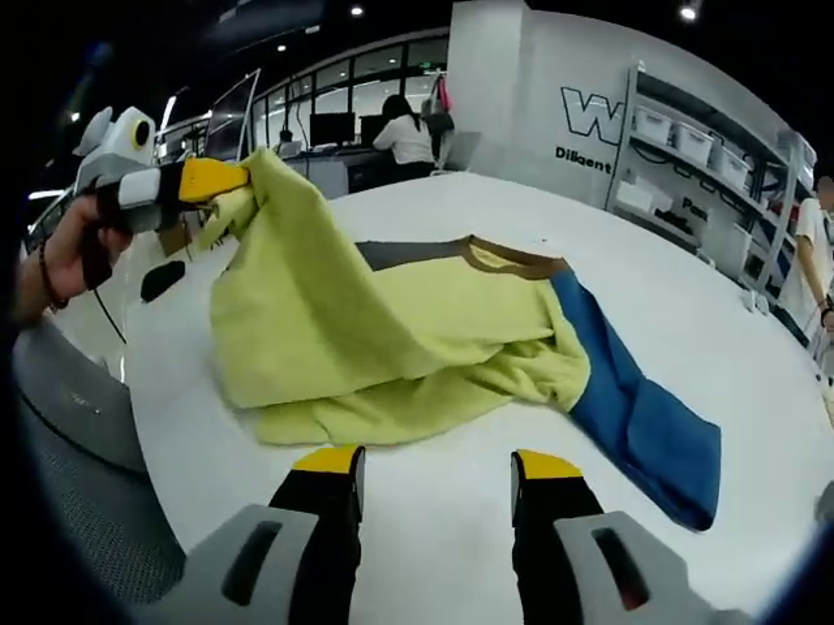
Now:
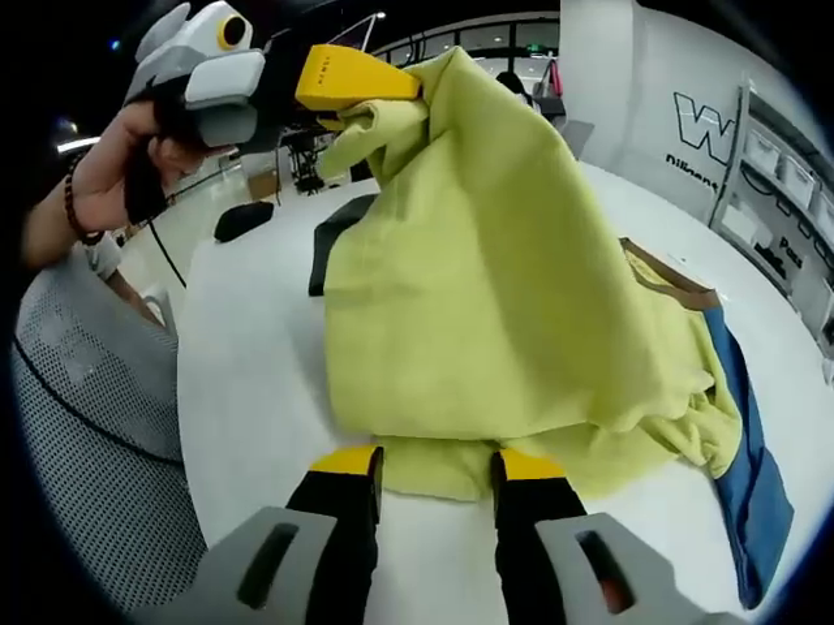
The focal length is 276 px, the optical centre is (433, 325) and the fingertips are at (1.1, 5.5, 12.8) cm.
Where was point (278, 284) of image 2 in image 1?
[192, 328]
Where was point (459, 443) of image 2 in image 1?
[311, 402]
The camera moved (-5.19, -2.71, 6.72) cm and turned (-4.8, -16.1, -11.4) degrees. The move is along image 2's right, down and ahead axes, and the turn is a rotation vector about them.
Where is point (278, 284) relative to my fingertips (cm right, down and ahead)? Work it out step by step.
Same point in image 1: (192, 328)
Lens distortion: too large to triangulate
Depth by eye: about 21.1 cm
Right of the camera: about -13.5 cm
Down from the camera: about -3.6 cm
From the fingertips = (right, down, depth) - fingertips = (-13.5, -3.6, 21.1) - (1.1, 5.5, 12.8) = (-14.6, -9.1, 8.3) cm
Is that point where the fingertips would close? no
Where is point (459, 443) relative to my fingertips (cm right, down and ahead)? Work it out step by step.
Same point in image 1: (311, 402)
Lens distortion: small
Without the rotation = (311, 402) rotated by (4.8, 16.1, 11.4) degrees = (387, 357)
Disparity in y = 357 - 443 = -86 px
Pixels from centre = 357 - 325 = 32 px
Depth = (focal length * move down - pixels from centre * move ahead) / disparity = (276 * (-2.71) - 32 * 6.72) / (-86) = (-747.96 - 215.04) / (-86) = -963 / (-86) = 11.2 cm
Right of the camera: about 1.1 cm
Down from the camera: about 5.1 cm
From the fingertips = (right, down, depth) - fingertips = (1.1, 5.1, 11.2) - (1.1, 5.5, 12.8) = (0.0, -0.4, -1.6) cm
Is that point where the fingertips would close? yes
